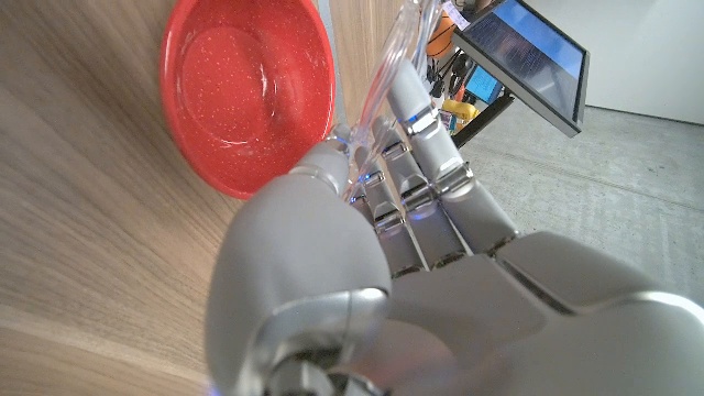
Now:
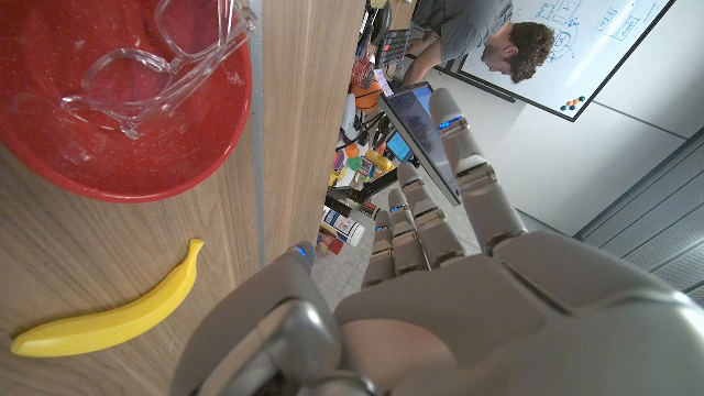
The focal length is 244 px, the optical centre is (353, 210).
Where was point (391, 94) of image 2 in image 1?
[467, 25]
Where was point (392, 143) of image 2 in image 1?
[472, 84]
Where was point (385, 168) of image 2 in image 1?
[468, 116]
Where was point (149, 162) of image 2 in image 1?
[269, 163]
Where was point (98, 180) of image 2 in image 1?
[245, 185]
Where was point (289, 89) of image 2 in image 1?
[361, 61]
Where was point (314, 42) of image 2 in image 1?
[377, 0]
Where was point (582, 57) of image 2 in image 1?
out of view
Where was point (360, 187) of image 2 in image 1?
hidden
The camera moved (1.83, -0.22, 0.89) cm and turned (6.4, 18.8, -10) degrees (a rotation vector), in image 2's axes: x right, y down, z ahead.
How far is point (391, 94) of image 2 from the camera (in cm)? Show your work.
Same point in image 1: (467, 25)
Lens distortion: small, but non-square pixels can throw off triangulation
Estimated depth ~ 73.6 cm
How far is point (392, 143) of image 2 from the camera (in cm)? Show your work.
Same point in image 1: (472, 84)
Lens distortion: small, but non-square pixels can throw off triangulation
Estimated depth ~ 179.9 cm
